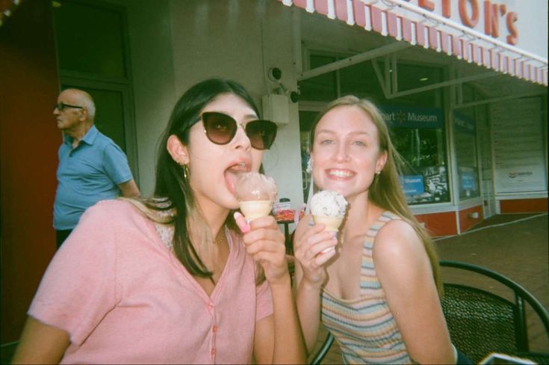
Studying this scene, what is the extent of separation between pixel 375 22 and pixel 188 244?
89.1 inches

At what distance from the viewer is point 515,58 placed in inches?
178

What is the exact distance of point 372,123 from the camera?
1.93m

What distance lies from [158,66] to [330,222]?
14.5 feet

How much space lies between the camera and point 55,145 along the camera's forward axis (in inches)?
149

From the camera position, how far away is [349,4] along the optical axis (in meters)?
2.57

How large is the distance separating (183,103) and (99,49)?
14.5ft

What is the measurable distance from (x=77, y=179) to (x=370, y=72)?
7243 millimetres

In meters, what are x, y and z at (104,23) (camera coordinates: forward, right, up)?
(5.26, -2.55, 2.39)

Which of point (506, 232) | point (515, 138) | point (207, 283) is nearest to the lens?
point (207, 283)

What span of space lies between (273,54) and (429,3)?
11.8 ft

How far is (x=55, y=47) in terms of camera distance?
3891 mm

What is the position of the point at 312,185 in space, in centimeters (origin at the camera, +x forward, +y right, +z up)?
(284, 31, -2)

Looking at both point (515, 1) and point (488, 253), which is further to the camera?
point (488, 253)

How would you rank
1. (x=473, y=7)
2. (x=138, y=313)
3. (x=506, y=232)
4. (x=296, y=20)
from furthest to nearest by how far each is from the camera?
(x=506, y=232)
(x=296, y=20)
(x=473, y=7)
(x=138, y=313)

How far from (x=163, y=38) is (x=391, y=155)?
13.8 feet

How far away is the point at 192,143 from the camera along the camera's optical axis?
1.65 meters

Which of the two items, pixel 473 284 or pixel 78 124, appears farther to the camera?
pixel 473 284

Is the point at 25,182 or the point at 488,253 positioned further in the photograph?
the point at 488,253

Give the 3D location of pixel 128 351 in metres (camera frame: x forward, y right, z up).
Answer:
(1.25, -0.52, -0.60)

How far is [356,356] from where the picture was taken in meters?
1.70

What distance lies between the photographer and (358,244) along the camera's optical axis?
1.81 m

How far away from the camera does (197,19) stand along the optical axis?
5191 mm
